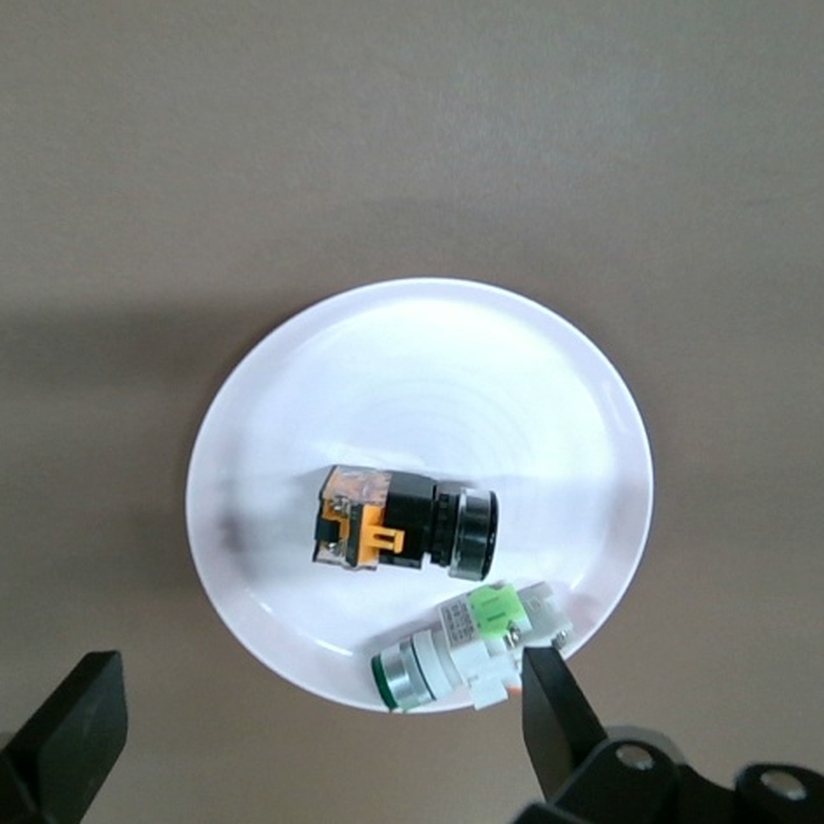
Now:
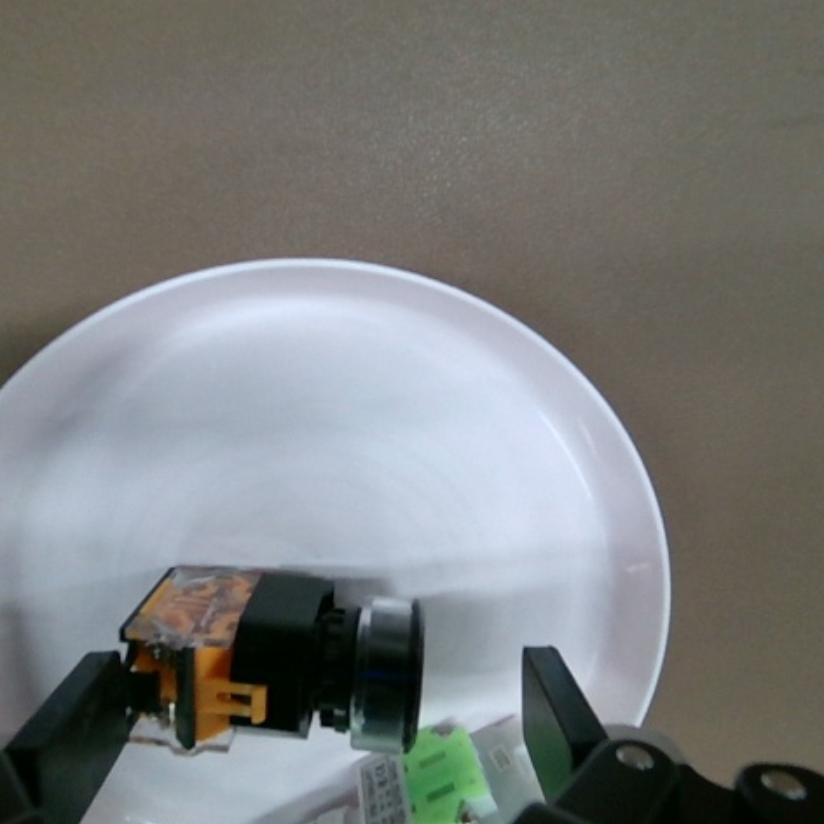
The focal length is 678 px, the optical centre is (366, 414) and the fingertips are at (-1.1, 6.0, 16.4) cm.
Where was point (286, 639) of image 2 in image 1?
[416, 505]
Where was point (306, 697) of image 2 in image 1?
[427, 539]
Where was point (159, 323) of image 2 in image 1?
[334, 315]
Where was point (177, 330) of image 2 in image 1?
[345, 319]
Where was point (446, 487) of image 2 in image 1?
[512, 425]
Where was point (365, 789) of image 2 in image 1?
[445, 618]
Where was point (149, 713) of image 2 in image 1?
[329, 544]
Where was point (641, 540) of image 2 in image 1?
[637, 470]
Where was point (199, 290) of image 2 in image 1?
[362, 296]
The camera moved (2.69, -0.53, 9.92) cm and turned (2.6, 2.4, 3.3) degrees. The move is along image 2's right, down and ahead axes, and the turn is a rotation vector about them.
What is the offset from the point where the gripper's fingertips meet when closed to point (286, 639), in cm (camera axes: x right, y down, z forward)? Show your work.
Match in image 1: (416, 505)
Lens distortion: small
Without the rotation = (416, 505) rotated by (-2.6, -2.4, -3.3) degrees = (394, 534)
Disparity in x = 394 - 286 = 108 px
Pixels from centre = 394 - 366 = 28 px
Depth = (focal length * move right - pixels from centre * move ahead) / disparity = (678 * 2.69 - 28 * 9.92) / 108 = (1823.82 - 277.76) / 108 = 1546.06 / 108 = 14.3 cm
Right of the camera = (x - centre x) * depth / focal length = (286 - 366) * 14.3 / 678 = -1.7 cm
Down from the camera = (y - centre y) * depth / focal length = (639 - 414) * 14.3 / 678 = 4.7 cm
From the fingertips = (right, down, depth) - fingertips = (-1.7, 4.7, 14.3) - (-1.1, 6.0, 16.4) = (-0.6, -1.3, -2.1) cm
Would the fingertips close on that exact spot? maybe
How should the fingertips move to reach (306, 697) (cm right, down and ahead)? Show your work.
Match in image 1: (427, 539)
Lens distortion: small
Without the rotation = (427, 539) rotated by (-2.6, -2.4, -3.3) degrees = (407, 568)
Disparity in y = 568 - 697 = -129 px
Pixels from centre = 568 - 414 = 154 px
Depth = (focal length * move down - pixels from centre * move ahead) / disparity = (678 * (-0.53) - 154 * 9.92) / (-129) = (-359.34 - 1527.68) / (-129) = -1887.02 / (-129) = 14.6 cm
Right of the camera = (x - centre x) * depth / focal length = (306 - 366) * 14.6 / 678 = -1.3 cm
Down from the camera = (y - centre y) * depth / focal length = (697 - 414) * 14.6 / 678 = 6.1 cm
From the fingertips = (right, down, depth) - fingertips = (-1.3, 6.1, 14.6) - (-1.1, 6.0, 16.4) = (-0.2, 0.1, -1.8) cm
Would the fingertips close on that exact spot? yes
